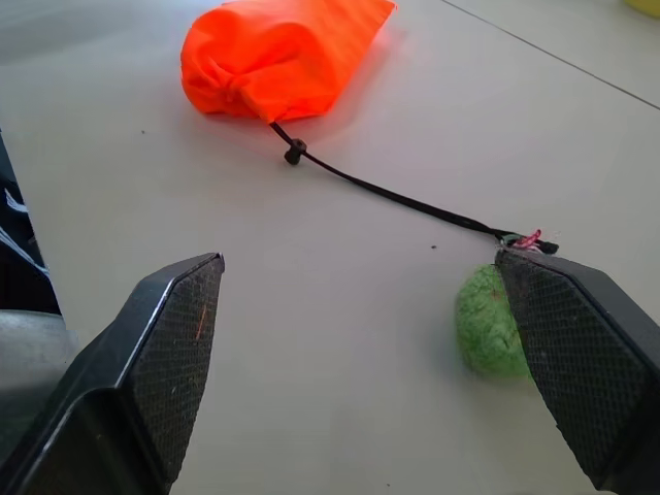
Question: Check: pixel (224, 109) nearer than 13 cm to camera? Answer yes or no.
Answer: No.

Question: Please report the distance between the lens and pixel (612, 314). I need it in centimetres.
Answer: 6.5 cm.

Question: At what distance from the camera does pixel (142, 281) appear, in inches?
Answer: 3.0 in.

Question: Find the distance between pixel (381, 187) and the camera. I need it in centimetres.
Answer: 22.9 cm.

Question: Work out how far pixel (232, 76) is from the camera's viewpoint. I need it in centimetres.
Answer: 23.7 cm.

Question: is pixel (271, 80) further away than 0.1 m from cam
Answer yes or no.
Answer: Yes.

